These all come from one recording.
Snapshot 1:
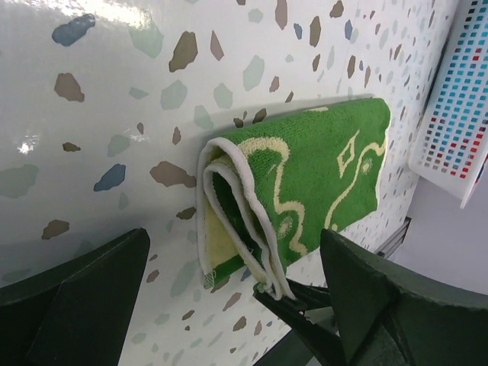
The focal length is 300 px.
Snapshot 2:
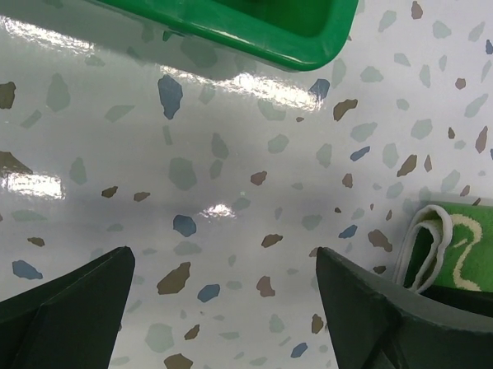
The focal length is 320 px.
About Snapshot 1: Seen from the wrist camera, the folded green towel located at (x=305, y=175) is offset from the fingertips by 2.0 inches right.
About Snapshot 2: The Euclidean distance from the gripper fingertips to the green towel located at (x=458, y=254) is 8.2 inches.
